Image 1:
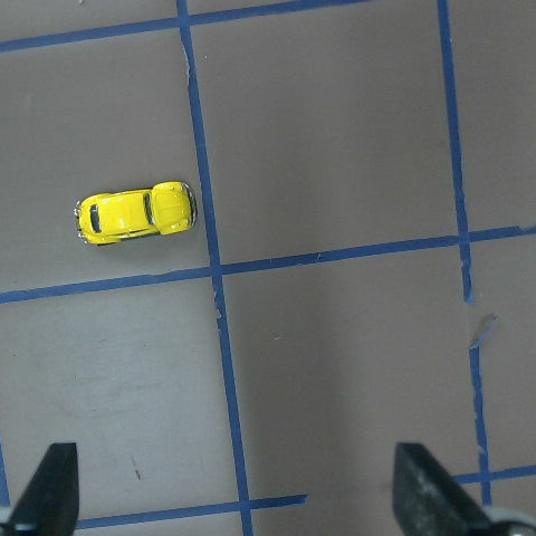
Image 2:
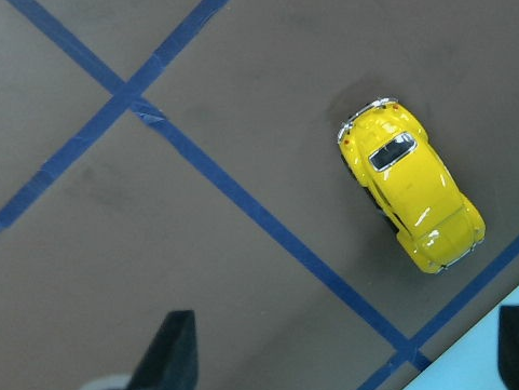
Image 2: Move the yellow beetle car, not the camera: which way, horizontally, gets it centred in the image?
left
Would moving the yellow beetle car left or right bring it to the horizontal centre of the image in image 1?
right
